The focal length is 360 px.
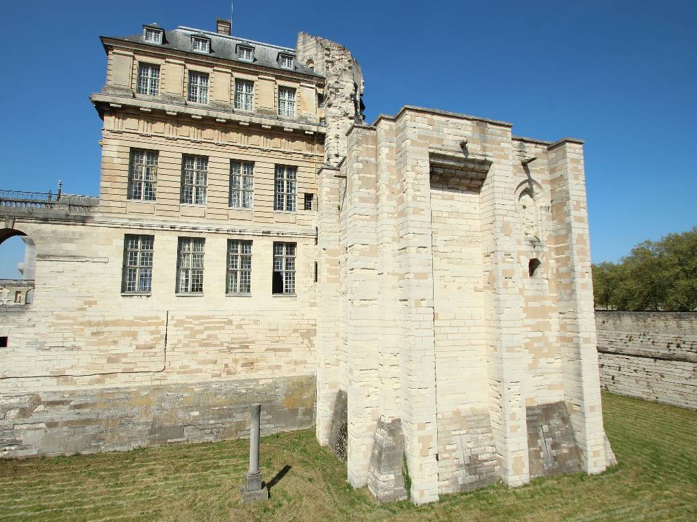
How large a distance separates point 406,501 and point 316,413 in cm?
554

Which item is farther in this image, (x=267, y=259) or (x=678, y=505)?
(x=267, y=259)

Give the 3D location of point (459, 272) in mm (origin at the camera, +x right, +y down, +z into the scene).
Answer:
(3029, 309, 10169)

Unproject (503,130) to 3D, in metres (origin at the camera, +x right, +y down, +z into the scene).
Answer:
(4.39, -3.75, 10.63)

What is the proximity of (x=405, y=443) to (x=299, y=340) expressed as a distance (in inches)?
244

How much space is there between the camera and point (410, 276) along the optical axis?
8.99 metres

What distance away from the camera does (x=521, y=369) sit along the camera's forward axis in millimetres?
9613

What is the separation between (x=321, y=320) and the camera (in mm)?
12480

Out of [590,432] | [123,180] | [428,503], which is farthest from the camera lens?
[123,180]

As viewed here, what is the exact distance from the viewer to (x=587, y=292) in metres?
10.8

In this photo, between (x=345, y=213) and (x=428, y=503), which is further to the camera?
(x=345, y=213)

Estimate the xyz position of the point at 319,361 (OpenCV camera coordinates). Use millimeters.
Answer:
(-1026, 3476, 12501)

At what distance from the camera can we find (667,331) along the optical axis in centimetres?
1813

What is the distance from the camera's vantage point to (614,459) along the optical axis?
1066 cm

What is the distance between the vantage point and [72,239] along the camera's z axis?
11826 mm

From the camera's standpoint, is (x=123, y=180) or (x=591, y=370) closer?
(x=591, y=370)

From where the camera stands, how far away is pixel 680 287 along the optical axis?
27.4 m

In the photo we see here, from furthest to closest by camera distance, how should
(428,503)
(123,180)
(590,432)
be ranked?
(123,180), (590,432), (428,503)

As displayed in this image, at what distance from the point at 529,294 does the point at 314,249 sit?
309 inches

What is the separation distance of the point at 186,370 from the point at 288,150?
945cm

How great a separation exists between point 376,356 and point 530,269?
542 centimetres

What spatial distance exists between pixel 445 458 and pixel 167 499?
7042 mm

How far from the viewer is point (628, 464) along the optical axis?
10.8 metres
